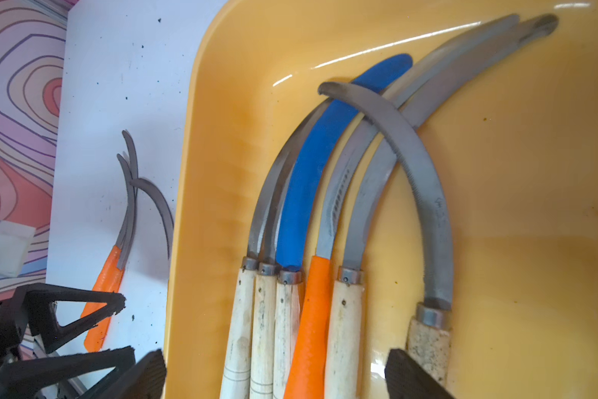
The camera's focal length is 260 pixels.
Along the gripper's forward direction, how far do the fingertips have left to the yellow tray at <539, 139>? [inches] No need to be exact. 3 inches
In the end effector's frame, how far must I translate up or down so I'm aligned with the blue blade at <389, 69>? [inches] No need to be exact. up 4 inches
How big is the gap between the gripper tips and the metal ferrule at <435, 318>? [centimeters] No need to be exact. 10 centimeters
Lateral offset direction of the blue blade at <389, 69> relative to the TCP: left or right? right
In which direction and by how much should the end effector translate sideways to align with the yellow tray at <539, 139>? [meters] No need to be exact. right 0.14 meters
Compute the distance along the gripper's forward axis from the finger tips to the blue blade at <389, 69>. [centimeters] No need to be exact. 14 centimeters
